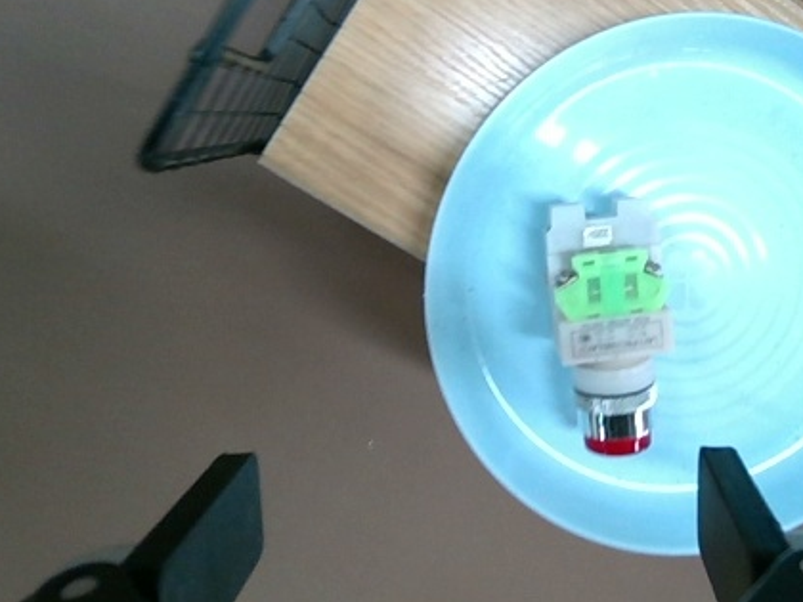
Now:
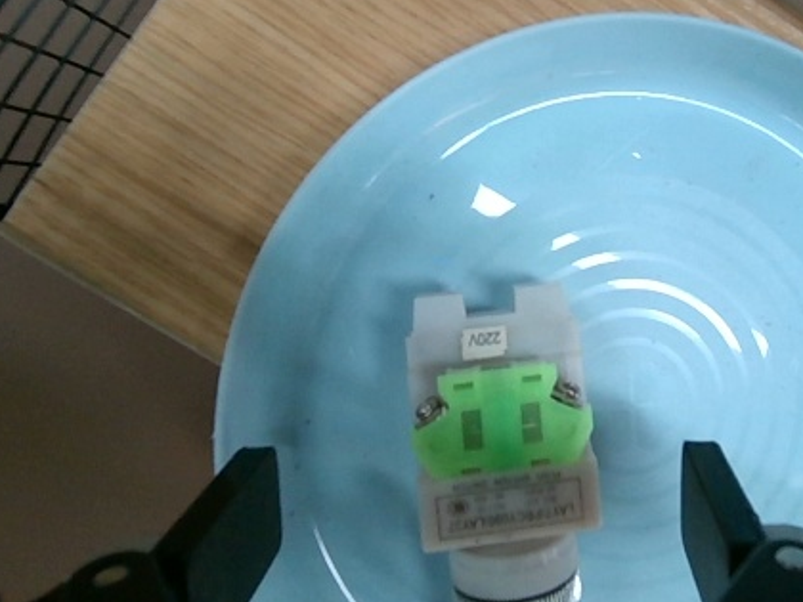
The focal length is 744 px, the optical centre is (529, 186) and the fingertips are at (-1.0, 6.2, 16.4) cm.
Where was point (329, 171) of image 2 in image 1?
[491, 123]
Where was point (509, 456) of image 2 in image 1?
[617, 307]
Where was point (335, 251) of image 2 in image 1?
[492, 176]
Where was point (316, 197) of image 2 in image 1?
[482, 141]
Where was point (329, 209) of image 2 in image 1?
[490, 148]
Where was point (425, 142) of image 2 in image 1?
[551, 101]
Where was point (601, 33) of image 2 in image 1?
[676, 25]
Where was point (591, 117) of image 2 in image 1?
[664, 81]
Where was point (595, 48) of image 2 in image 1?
[671, 35]
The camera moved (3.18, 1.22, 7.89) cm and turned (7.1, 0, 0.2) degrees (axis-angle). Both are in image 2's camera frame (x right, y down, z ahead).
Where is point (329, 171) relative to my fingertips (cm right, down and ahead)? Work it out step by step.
Match in image 1: (491, 123)
Lens distortion: small
Corrected for the turn = (491, 123) rotated by (-7.1, 0, -0.2) degrees = (491, 215)
Disparity in x = 491 − 329 = 162 px
Pixels from centre = 491 − 529 = -38 px
Depth = (focal length × move right − pixels from centre × move ahead) ÷ disparity = (744 × 3.18 − (-38) × 7.89) ÷ 162 = (2365.92 − (-299.82)) ÷ 162 = 2665.74 ÷ 162 = 16.5 cm
Right of the camera = (x − centre x) × depth ÷ focal length = (329 − 529) × 16.5 ÷ 744 = -4.4 cm
Down from the camera = (y − centre y) × depth ÷ focal length = (171 − 186) × 16.5 ÷ 744 = -0.3 cm
From the fingertips = (right, down, depth) − fingertips = (-4.4, -0.3, 16.5) − (-1.0, 6.2, 16.4) = (-3.4, -6.5, 0.1) cm
Is that point where the fingertips would close? no
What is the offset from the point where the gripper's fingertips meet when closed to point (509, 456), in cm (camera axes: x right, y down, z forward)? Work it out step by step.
Match in image 1: (617, 307)
Lens distortion: small
Corrected for the turn = (617, 307) rotated by (-7.1, 0, -0.2) degrees = (620, 404)
Disparity in x = 620 − 509 = 111 px
Pixels from centre = 620 − 529 = 91 px
Depth = (focal length × move right − pixels from centre × move ahead) ÷ disparity = (744 × 3.18 − 91 × 7.89) ÷ 111 = (2365.92 − 717.99) ÷ 111 = 1647.93 ÷ 111 = 14.8 cm
Right of the camera = (x − centre x) × depth ÷ focal length = (509 − 529) × 14.8 ÷ 744 = -0.4 cm
Down from the camera = (y − centre y) × depth ÷ focal length = (456 − 186) × 14.8 ÷ 744 = 5.4 cm
From the fingertips = (right, down, depth) − fingertips = (-0.4, 5.4, 14.8) − (-1.0, 6.2, 16.4) = (0.6, -0.8, -1.6) cm
Is that point where the fingertips would close? yes
